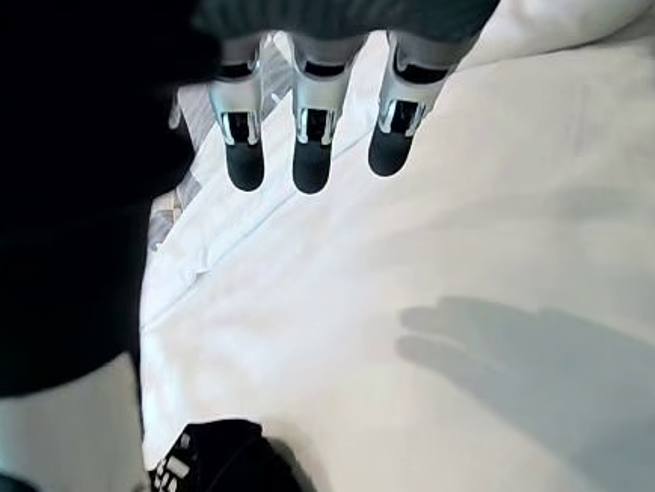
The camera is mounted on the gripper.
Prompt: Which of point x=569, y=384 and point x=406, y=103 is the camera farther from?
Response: Point x=569, y=384

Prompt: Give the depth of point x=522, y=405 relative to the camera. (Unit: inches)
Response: ~8.0 inches

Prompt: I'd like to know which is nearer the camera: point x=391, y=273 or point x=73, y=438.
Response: Point x=73, y=438

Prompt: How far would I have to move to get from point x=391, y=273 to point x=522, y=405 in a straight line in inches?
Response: ~4.3 inches

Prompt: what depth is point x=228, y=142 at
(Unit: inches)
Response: ~7.0 inches

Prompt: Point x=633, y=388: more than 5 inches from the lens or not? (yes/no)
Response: Yes

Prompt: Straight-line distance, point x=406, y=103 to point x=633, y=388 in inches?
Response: ~5.9 inches

